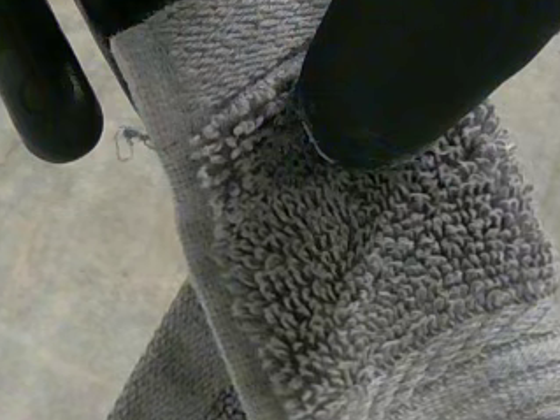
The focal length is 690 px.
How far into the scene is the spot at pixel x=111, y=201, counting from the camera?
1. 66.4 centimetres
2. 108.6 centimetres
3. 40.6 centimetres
1

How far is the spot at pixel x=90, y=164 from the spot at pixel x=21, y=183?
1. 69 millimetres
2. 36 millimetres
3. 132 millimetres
1

